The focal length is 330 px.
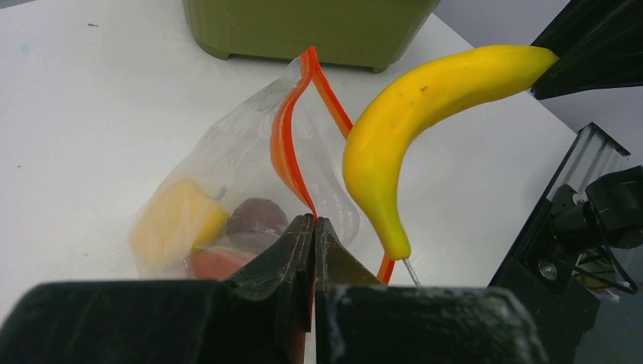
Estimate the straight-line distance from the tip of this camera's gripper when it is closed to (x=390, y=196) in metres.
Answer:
0.041

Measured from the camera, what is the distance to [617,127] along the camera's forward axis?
0.633 metres

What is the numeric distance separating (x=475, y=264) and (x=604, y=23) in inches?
13.36

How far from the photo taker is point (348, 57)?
491mm

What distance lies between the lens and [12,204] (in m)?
0.328

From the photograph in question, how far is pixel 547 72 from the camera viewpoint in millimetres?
190

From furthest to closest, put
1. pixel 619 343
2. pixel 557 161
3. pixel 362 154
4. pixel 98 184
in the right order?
pixel 557 161
pixel 619 343
pixel 98 184
pixel 362 154

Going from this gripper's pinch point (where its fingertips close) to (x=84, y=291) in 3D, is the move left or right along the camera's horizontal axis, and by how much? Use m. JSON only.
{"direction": "left", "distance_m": 0.020}

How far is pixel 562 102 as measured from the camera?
665 mm

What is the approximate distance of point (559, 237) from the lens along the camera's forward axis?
0.478 meters

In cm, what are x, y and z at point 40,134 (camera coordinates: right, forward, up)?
(-32.2, 36.7, 5.8)

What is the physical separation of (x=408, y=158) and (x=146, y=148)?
354 millimetres

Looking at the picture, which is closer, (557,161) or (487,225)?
(487,225)

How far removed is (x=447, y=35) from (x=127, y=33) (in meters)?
0.581

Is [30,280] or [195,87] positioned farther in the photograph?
[195,87]

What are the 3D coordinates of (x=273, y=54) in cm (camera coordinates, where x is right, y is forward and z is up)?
(-7.5, 46.9, 18.8)

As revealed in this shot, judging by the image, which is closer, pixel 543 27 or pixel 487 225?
pixel 487 225

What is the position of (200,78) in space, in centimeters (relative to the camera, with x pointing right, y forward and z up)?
(-17.6, 45.9, 15.0)

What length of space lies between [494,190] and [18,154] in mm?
617

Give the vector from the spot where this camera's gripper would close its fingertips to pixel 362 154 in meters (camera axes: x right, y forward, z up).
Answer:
(0.023, 0.014, 0.032)

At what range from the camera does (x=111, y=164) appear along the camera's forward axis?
0.373 m

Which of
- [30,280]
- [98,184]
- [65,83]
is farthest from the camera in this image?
[65,83]

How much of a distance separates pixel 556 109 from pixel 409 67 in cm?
34.5

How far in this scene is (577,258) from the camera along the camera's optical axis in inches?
18.90

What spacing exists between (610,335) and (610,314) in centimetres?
3.0

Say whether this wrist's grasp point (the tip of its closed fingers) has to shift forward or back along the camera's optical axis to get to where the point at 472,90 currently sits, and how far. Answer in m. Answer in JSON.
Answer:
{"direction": "forward", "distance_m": 0.033}

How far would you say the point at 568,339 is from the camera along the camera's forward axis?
423 mm
